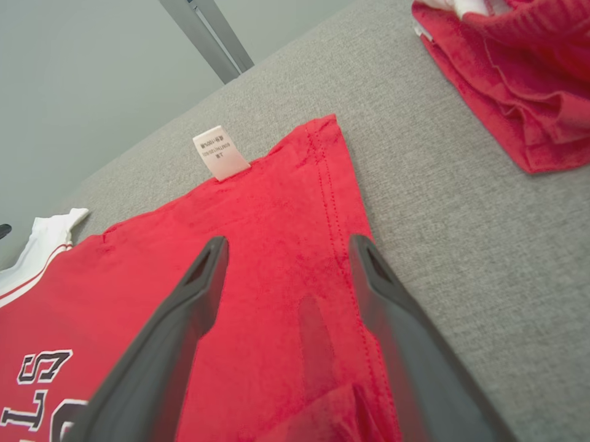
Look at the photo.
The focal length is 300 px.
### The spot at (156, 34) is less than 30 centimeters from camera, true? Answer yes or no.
No.

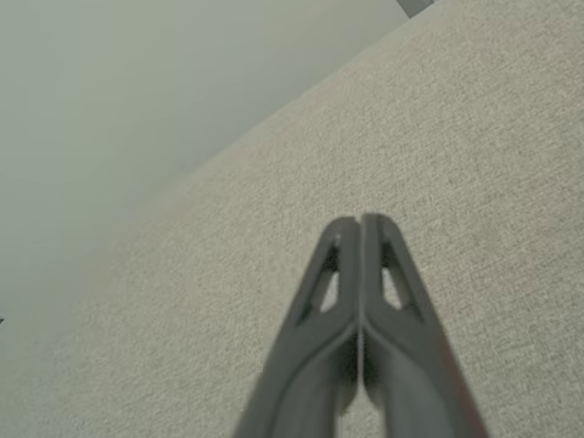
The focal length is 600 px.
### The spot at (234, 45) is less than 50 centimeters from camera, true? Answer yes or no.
No.

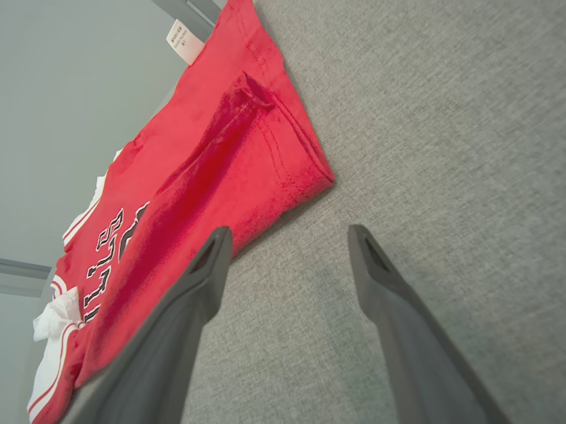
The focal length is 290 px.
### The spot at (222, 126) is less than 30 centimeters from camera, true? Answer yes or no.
Yes.

